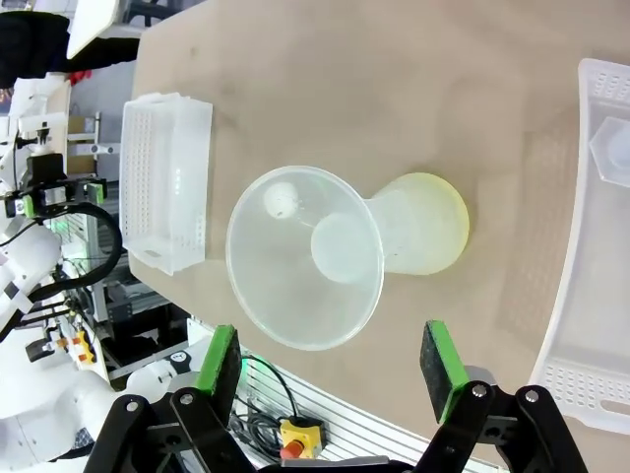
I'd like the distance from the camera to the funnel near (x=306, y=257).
roughly 0.238 m
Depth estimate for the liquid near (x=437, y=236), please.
roughly 0.298 m
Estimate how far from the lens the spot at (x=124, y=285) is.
roughly 1.854 m
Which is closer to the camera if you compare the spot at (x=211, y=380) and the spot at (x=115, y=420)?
the spot at (x=115, y=420)
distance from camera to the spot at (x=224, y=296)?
roughly 0.583 m
